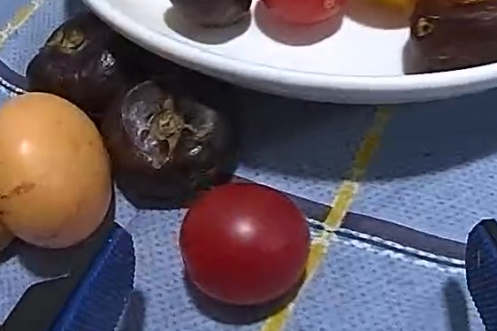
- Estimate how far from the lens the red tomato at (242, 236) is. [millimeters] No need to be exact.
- roughly 121 millimeters
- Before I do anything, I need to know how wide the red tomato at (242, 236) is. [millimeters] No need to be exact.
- roughly 31 millimeters
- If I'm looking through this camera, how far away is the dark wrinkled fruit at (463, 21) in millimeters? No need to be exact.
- roughly 150 millimeters
